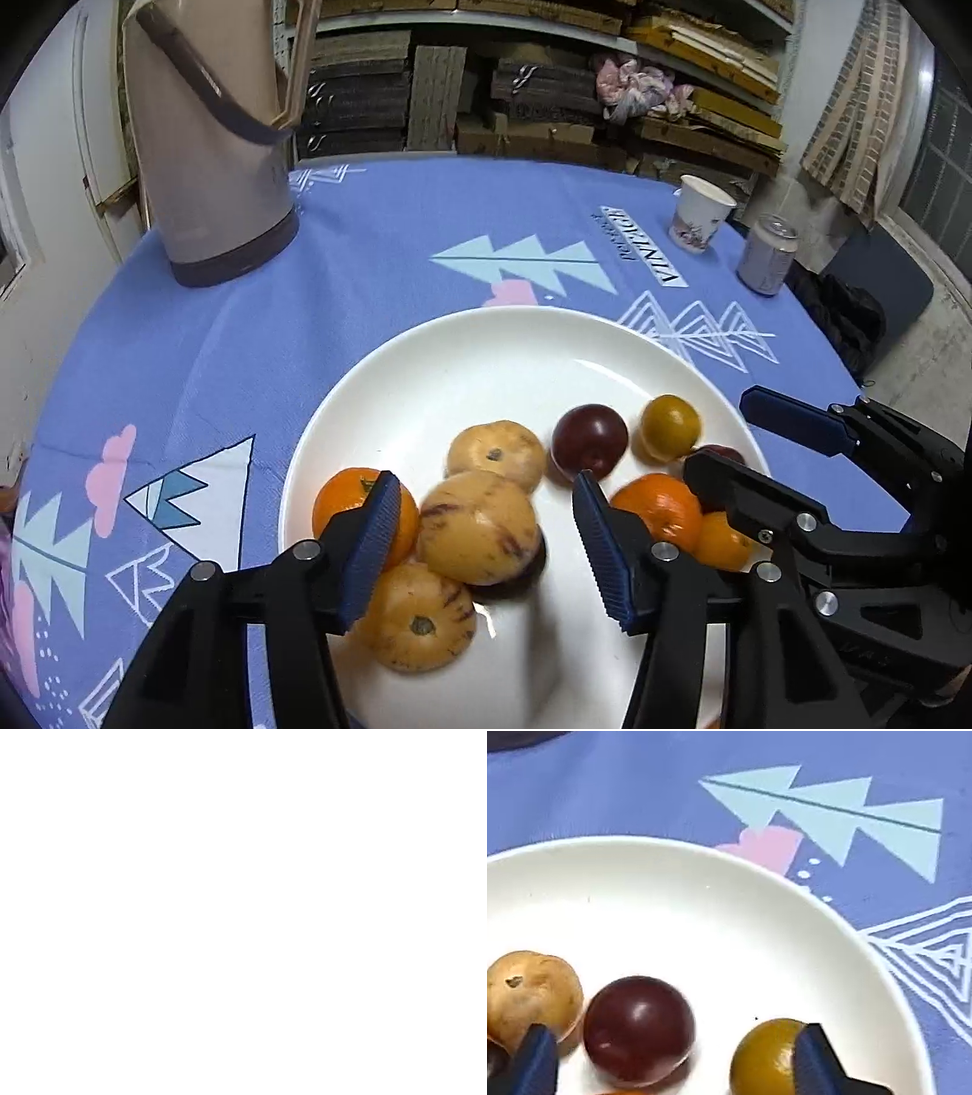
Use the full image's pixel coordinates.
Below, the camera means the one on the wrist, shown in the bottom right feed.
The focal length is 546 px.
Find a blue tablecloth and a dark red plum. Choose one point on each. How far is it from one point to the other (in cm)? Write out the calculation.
Blue tablecloth: pixel (771, 737), depth ≈ 40.3 cm
Dark red plum: pixel (638, 1028), depth ≈ 17.3 cm
Offset across the image ≈ 19.0 cm
Depth offset = 40.3 − 17.3 = 23.0 cm
Total distance = √(offset across the image² + depth offset²) = √(19.0² + 23.0²) = 29.8 cm
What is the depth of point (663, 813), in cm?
33.9
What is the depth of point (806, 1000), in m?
0.209
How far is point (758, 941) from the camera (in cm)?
23.1
